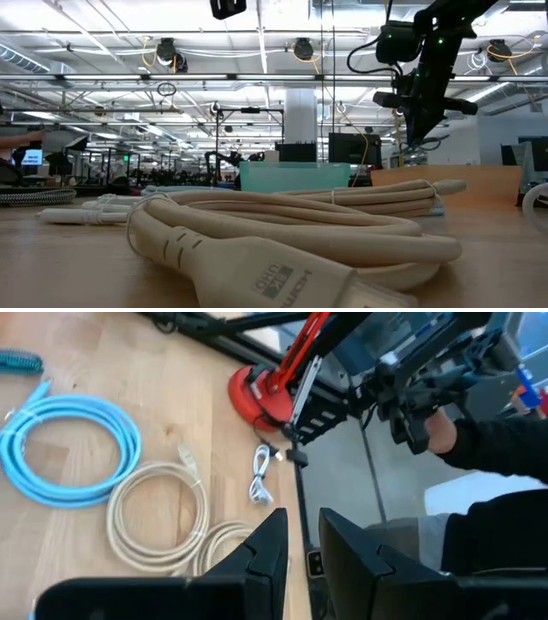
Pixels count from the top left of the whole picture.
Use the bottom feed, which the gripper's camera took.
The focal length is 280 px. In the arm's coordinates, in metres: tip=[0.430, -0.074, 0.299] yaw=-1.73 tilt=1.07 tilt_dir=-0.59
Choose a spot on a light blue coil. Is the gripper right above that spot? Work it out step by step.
Light blue coil: at (69, 452)
Going straight down, the gripper lands at: (126, 601)
Error right in the image ≈ -0.110 m
Error up in the image ≈ 0.157 m
Image right, in the arm's axes = (cos(yaw), sin(yaw)) = (cos(-1.73), sin(-1.73)) = (-0.159, -0.987)
Image up, in the arm's axes = (-sin(yaw), cos(yaw)) = (0.987, -0.159)
Move = error right × image right + error up × image up = -0.110 × (-0.159, -0.987) + 0.157 × (0.987, -0.159) = (0.172, 0.084) m
Target = tip + move = (0.430, -0.074) + (0.172, 0.084) = (0.602, 0.010) m
Distance to move = √(0.172² + 0.084²) = 0.191 m
Lined up (within 0.02 m)? 0.191 ≥ 0.02, so no
